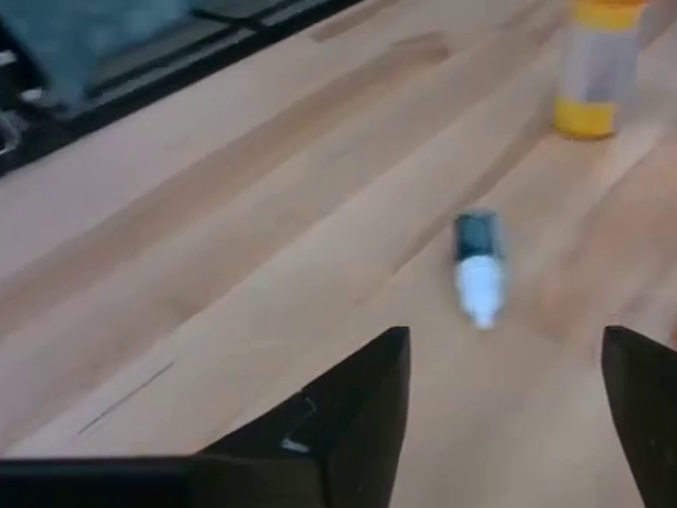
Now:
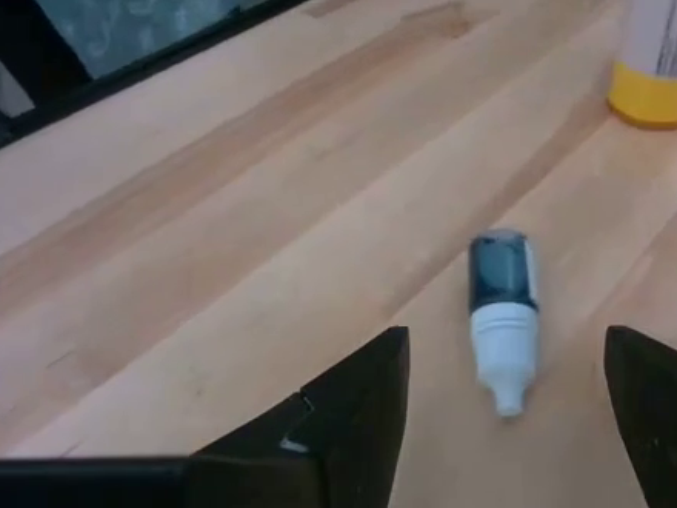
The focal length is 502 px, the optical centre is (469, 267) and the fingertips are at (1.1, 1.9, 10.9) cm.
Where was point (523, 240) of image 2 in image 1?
[494, 216]
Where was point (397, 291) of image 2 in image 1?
[392, 264]
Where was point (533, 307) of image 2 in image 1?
[501, 259]
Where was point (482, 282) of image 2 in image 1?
[465, 243]
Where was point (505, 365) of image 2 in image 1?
[481, 297]
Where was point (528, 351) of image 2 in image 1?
[497, 289]
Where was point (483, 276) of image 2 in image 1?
[466, 239]
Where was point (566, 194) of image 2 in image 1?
[521, 187]
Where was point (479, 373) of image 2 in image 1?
[462, 304]
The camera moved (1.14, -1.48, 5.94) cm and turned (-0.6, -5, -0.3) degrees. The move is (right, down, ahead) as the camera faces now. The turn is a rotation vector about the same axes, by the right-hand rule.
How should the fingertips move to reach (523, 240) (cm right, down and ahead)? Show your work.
Same point in image 1: (494, 216)
Lens distortion: small, but the point shifts too little to triangulate reliably
Depth by eye ≈ 13.8 cm
Right of the camera = (x - centre x) · depth / focal length = (523 - 469) · 13.8 / 502 = 1.5 cm
Down from the camera = (y - centre y) · depth / focal length = (240 - 267) · 13.8 / 502 = -0.7 cm
From the fingertips = (right, down, depth) - fingertips = (1.5, -0.7, 13.8) - (1.1, 1.9, 10.9) = (0.4, -2.6, 2.9) cm
Would the fingertips close on that exact spot? no
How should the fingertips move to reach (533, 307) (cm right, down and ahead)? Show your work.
Same point in image 1: (501, 259)
Lens distortion: small
With the camera's turn undone = (501, 259) rotated by (0.6, 5, 0.3) degrees = (545, 254)
Shift in y = 254 - 307 = -53 px
Pixels from centre = 254 - 267 = -13 px
Depth = (focal length · move down - pixels from centre · move ahead) / shift = (502 · (-1.48) - (-13) · 5.94) / (-53) = (-742.96 - (-77.22)) / (-53) = -665.74 / (-53) = 12.6 cm
Right of the camera = (x - centre x) · depth / focal length = (533 - 469) · 12.6 / 502 = 1.6 cm
Down from the camera = (y - centre y) · depth / focal length = (307 - 267) · 12.6 / 502 = 1.0 cm
From the fingertips = (right, down, depth) - fingertips = (1.6, 1.0, 12.6) - (1.1, 1.9, 10.9) = (0.5, -0.9, 1.7) cm
Would the fingertips close on that exact spot? no
